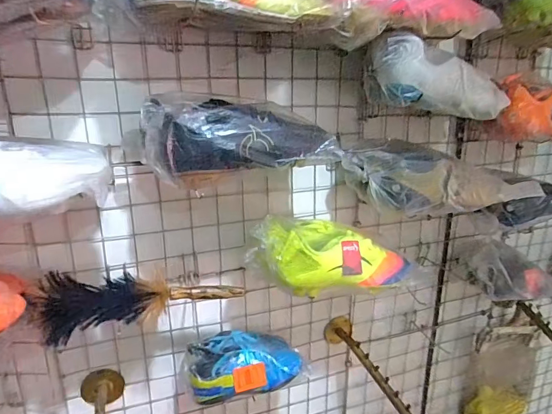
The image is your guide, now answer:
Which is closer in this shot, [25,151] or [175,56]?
[25,151]

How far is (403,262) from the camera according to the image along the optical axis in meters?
0.719

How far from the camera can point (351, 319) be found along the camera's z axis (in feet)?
3.008

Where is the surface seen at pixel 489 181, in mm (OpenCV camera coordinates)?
(379, -45, 694)

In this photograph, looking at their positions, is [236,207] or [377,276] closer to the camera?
[377,276]

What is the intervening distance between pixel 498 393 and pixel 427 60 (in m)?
0.996

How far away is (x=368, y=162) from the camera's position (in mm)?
690

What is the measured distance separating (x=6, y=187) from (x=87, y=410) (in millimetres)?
520

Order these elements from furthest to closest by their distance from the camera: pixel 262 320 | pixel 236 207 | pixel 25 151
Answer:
pixel 262 320, pixel 236 207, pixel 25 151

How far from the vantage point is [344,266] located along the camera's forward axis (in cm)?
63.0

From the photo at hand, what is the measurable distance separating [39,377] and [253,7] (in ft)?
2.270

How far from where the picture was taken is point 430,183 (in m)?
0.654

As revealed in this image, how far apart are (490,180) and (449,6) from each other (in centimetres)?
30.3

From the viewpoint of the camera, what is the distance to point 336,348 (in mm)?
921

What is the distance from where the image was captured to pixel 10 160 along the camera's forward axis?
438mm

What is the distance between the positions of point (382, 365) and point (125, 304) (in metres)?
0.657

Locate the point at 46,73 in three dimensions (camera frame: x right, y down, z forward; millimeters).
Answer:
(-338, -196, 581)

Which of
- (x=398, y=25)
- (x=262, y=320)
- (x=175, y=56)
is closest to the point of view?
(x=398, y=25)

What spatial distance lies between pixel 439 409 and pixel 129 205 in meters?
1.007

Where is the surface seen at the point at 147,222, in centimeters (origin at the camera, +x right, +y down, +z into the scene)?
(-22.5, 2.7, 69.3)

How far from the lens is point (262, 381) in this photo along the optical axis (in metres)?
0.682

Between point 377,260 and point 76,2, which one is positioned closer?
point 76,2

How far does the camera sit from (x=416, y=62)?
587mm
